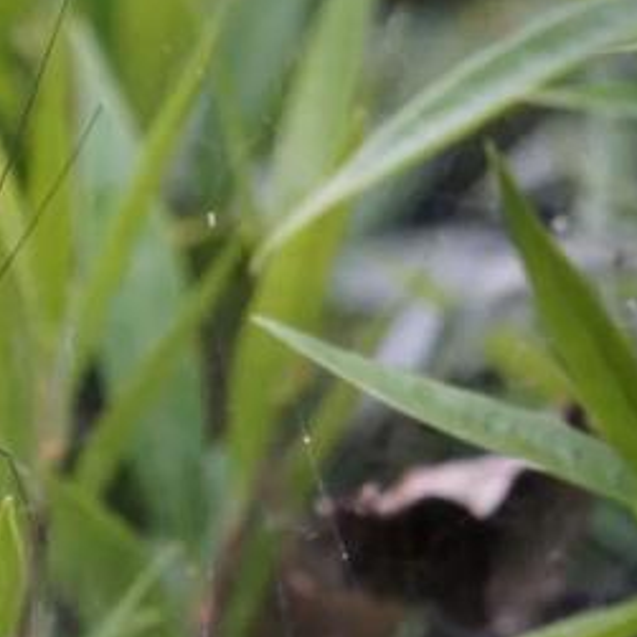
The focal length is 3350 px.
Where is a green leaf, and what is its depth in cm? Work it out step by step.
Location: (143, 303)
Edges: (77, 24), (183, 531)
Span in pixels = sqrt((183 - 77)^2 + (531 - 24)^2) = 518 px
Real span ≈ 4.5 cm
Depth = focal length * real span / span in pixels = 3350 * 4.5 / 518 = 29.1 cm
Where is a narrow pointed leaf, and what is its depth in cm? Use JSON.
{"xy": [602, 364], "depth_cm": 24.0}
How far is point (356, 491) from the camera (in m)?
0.264
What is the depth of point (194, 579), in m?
0.272
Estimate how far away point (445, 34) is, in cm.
26.2
